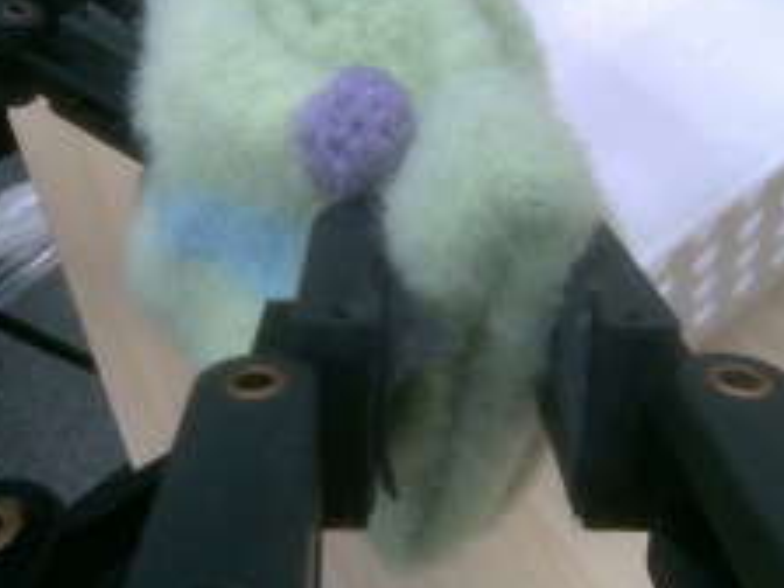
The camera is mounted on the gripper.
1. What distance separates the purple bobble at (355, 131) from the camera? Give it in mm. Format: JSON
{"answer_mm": 92}
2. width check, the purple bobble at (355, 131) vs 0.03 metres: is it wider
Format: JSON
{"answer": false}
